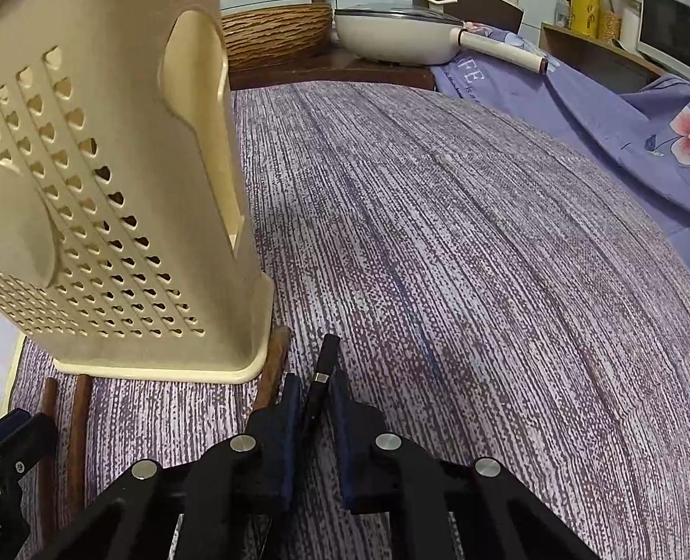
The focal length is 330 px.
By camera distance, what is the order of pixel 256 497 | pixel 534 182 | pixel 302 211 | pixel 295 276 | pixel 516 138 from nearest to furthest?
1. pixel 256 497
2. pixel 295 276
3. pixel 302 211
4. pixel 534 182
5. pixel 516 138

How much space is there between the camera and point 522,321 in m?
0.148

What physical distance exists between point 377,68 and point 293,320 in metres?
0.590

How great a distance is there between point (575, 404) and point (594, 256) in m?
0.121

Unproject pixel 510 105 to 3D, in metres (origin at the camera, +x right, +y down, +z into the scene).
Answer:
(0.322, -0.336, 0.495)

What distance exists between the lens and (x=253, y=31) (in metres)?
0.485

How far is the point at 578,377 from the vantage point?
124mm

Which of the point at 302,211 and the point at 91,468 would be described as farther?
the point at 302,211

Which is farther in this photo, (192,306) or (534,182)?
(534,182)

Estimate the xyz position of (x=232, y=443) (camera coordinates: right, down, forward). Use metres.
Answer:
(-0.029, 0.042, 0.073)

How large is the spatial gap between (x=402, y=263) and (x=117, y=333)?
141 mm

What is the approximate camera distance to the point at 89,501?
0.265ft

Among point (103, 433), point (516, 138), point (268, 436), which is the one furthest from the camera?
point (516, 138)

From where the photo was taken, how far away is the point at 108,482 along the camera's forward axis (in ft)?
0.293

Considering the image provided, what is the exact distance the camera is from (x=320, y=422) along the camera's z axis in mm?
117

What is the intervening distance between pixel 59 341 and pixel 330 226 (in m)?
0.162

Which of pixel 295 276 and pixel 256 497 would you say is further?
pixel 295 276

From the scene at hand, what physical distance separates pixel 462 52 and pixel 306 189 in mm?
567

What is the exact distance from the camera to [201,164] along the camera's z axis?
6.9 cm

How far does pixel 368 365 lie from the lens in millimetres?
133

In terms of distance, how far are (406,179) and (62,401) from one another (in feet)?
0.864

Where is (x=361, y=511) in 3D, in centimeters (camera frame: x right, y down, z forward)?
(0.5, 5.5, 6.3)

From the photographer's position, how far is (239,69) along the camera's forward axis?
22.06 inches
